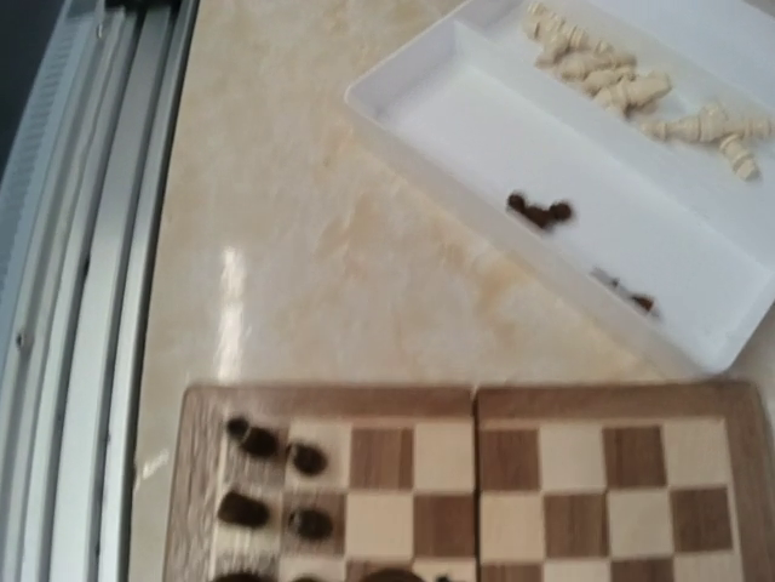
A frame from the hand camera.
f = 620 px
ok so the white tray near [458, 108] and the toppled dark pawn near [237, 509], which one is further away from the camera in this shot The white tray.
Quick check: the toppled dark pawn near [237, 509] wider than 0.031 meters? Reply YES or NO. NO.
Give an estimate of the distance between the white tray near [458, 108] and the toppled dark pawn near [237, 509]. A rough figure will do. 0.28 meters.
